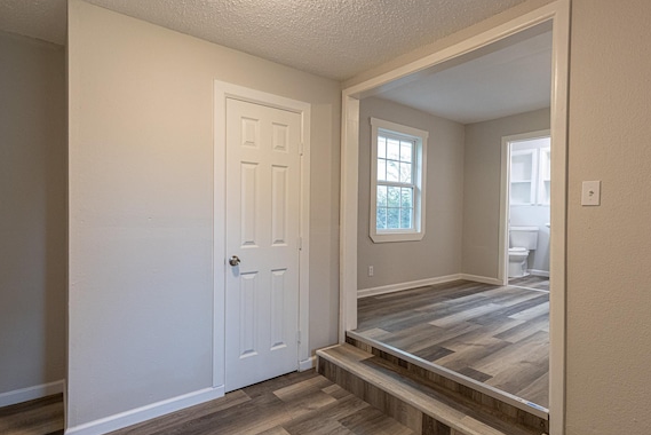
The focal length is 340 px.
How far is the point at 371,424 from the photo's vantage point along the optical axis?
208cm

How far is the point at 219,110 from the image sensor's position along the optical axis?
93.0 inches

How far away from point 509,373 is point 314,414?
1.31 m

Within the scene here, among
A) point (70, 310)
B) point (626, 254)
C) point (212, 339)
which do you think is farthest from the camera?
point (212, 339)

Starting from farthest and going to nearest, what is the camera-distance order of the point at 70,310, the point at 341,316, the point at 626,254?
the point at 341,316
the point at 70,310
the point at 626,254

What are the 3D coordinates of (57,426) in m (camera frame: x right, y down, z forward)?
(-1.61, 1.25, 2.03)

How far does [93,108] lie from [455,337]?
10.0 feet

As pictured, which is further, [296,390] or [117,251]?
[296,390]

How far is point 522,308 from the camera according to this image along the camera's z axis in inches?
146

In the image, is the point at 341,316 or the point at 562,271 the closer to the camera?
the point at 562,271

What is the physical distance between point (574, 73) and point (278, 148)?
187cm

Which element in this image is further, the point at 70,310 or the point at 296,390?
the point at 296,390

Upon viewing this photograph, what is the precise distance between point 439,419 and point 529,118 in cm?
422

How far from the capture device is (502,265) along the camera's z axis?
4.82m

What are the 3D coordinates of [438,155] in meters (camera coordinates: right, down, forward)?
(1.66, -0.91, 4.98)

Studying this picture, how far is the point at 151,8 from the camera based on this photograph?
197 centimetres

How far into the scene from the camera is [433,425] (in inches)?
75.5

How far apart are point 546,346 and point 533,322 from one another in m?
0.66

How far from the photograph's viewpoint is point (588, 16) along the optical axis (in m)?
1.60

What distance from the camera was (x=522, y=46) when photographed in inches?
107

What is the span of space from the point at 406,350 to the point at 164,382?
66.7 inches

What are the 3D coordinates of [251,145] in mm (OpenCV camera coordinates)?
(-547, -524, 2521)

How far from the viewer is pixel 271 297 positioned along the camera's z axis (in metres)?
2.64
